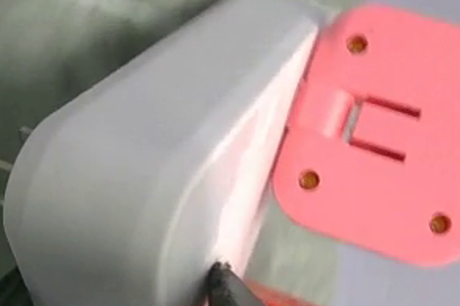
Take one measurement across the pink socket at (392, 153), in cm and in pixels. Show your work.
Real span ≈ 6.9 cm
Endpoints: (361, 248), (438, 21)
Span in the image = sqrt((438 - 361)^2 + (248 - 21)^2) = 240 px
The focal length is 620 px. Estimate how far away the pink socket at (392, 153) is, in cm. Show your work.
Depth = focal length * real span / span in the image = 620 * 6.9 / 240 = 17.8 cm
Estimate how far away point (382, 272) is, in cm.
33.1
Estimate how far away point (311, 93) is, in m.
0.182
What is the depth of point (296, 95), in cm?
18.4
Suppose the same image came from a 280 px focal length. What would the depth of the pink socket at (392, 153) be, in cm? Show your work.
Depth = focal length * real span / span in the image = 280 * 6.9 / 240 = 8.1 cm
